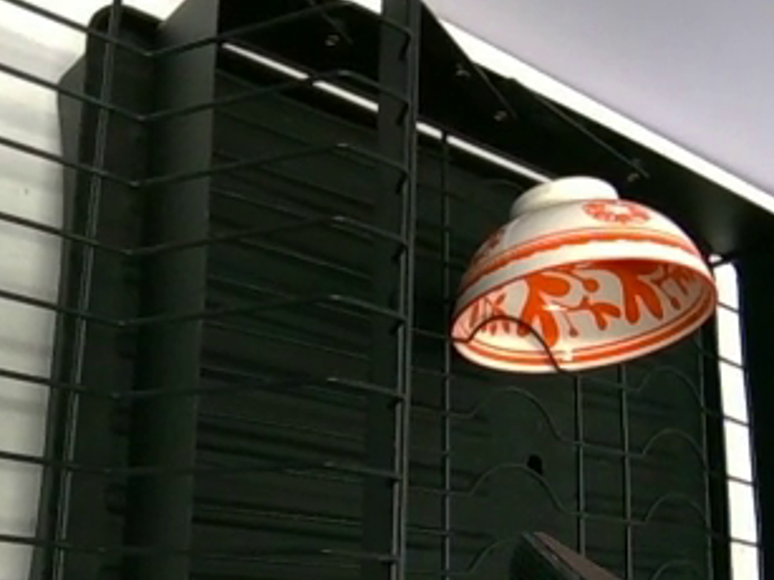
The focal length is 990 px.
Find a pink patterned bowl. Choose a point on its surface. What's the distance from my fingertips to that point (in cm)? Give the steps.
Where the fingertips would meet: pixel (234, 550), depth: about 14.9 cm
Pink patterned bowl: pixel (598, 313), depth: about 48.3 cm
Forward = object depth - fingertip depth = 48.3 - 14.9 = 33.4 cm
Right of the fingertips: about 16.5 cm
Down from the fingertips: about -7.6 cm
Total distance = sqrt(forward^2 + right^2 + down^2) = sqrt(33.4^2 + 16.5^2 + (-7.6)^2) = 38.0 cm
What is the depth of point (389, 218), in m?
0.30
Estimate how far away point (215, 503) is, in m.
0.41
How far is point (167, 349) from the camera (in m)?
0.34
